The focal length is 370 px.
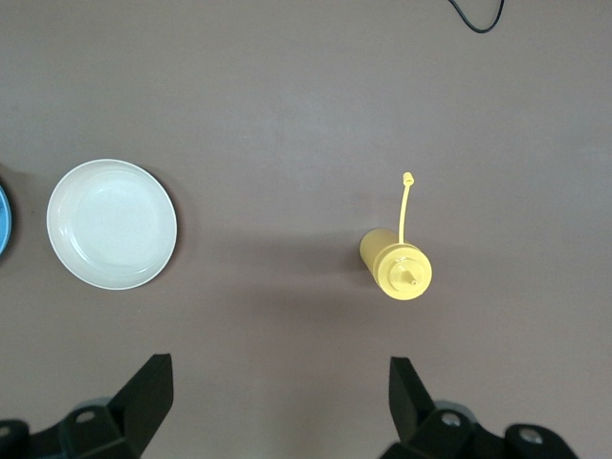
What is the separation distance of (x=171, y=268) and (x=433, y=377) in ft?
1.51

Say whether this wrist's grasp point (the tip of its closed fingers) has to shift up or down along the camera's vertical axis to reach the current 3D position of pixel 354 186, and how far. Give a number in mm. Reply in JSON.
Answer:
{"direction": "up", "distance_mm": 127}

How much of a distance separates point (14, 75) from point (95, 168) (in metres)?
0.18

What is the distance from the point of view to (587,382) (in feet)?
1.97

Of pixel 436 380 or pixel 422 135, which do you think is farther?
pixel 436 380

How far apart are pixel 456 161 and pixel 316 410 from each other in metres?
0.46

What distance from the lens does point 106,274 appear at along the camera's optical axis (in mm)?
576

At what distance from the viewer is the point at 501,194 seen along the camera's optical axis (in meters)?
0.56

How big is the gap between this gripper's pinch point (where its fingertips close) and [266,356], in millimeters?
467

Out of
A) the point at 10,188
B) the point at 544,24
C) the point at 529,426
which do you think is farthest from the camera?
the point at 10,188

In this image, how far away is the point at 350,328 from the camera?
0.59 metres

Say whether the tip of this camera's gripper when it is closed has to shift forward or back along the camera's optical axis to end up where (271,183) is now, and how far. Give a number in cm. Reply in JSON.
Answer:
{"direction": "forward", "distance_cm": 40.1}

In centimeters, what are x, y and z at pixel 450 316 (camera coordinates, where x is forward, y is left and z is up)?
(59.0, -22.8, -13.7)

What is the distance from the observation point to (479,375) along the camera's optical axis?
0.60m

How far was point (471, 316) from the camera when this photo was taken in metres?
0.59

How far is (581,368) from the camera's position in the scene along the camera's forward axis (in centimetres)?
59.8

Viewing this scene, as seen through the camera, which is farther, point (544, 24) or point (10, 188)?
point (10, 188)

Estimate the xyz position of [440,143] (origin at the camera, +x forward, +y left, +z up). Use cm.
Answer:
(55.3, -19.8, 13.1)

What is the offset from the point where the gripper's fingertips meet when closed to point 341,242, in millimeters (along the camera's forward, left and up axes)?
(412, -63, 42)

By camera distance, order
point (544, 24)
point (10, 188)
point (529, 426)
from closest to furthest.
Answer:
point (529, 426) → point (544, 24) → point (10, 188)

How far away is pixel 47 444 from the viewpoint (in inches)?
3.95

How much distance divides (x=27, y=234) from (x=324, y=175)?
1.579 ft

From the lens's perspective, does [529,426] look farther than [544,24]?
No

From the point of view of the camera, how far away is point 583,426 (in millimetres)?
612

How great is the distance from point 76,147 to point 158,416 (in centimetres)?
55.7

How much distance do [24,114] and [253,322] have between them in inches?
18.72

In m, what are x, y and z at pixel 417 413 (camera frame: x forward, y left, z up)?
(0.112, -0.033, -0.056)
